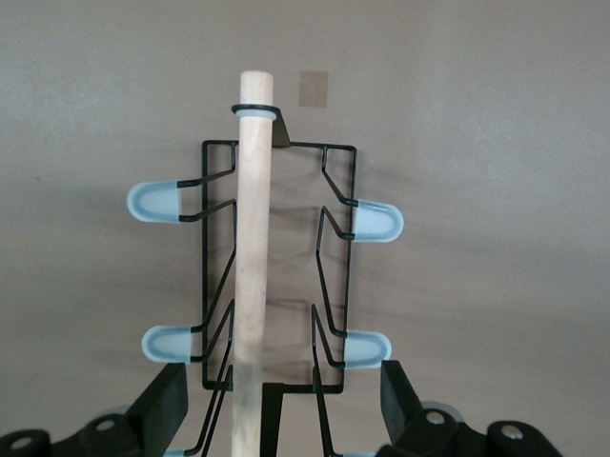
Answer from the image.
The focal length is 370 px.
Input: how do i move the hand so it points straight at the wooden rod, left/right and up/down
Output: left: 9 millimeters, up: 122 millimeters
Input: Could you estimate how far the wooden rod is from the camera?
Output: ~145 millimeters
